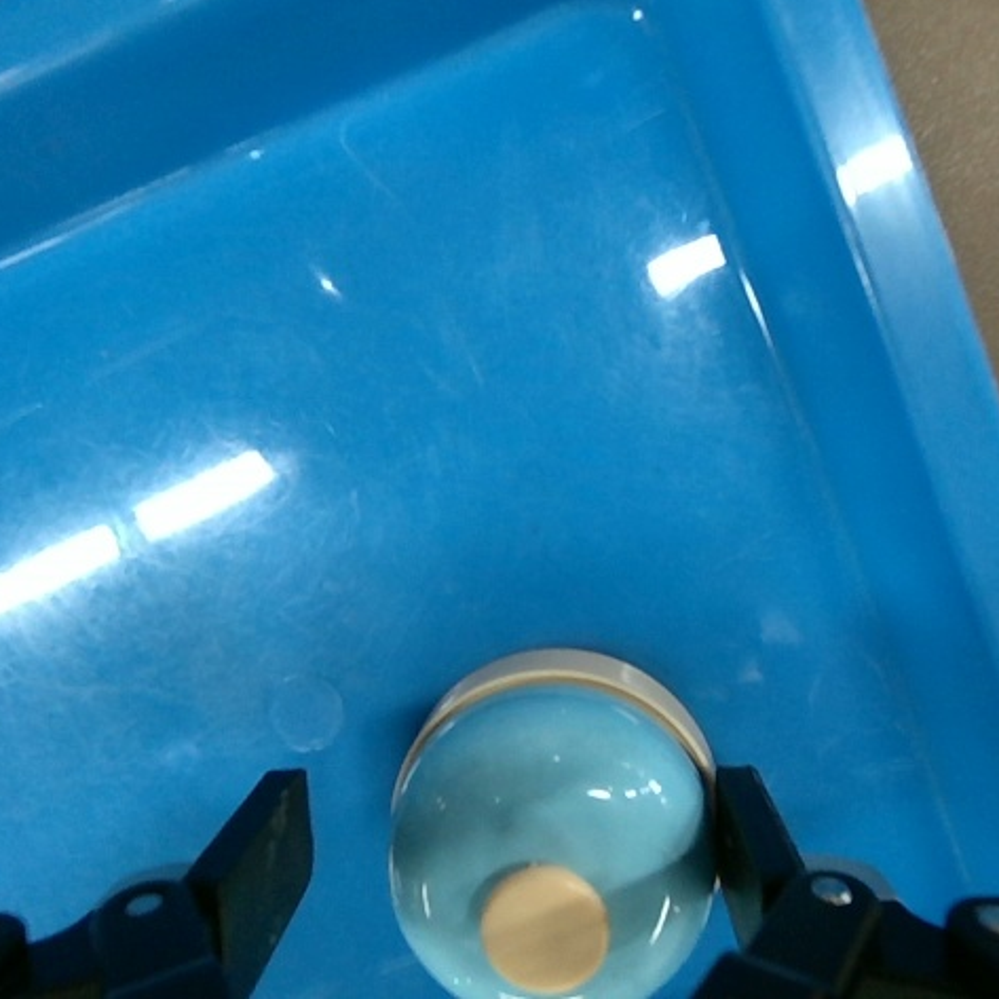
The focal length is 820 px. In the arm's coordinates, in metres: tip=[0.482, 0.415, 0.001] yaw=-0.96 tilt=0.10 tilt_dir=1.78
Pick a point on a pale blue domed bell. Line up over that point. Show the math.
Pale blue domed bell: pixel (548, 818)
Where the gripper would land: (510, 792)
Offset right in the image ≈ 0.011 m
Offset up in the image ≈ 0.009 m (measured in the arm's xy plane; from this camera angle, the point appears below the landing spot)
Image right, in the arm's axes = (cos(yaw), sin(yaw)) = (cos(-0.96), sin(-0.96)) = (0.574, -0.819)
Image up, in the arm's axes = (-sin(yaw), cos(yaw)) = (0.819, 0.574)
Move = offset right * image right + offset up * image up = 0.011 * (0.574, -0.819) + 0.009 * (0.819, 0.574) = (0.014, -0.004) m
Goal = tip + move = (0.482, 0.415) + (0.014, -0.004) = (0.496, 0.411) m
Distance to move = sqrt(0.014^2 + (-0.004)^2) = 0.015 m
Lined up before the move (within 0.02 m)? 0.015 < 0.02, so yes
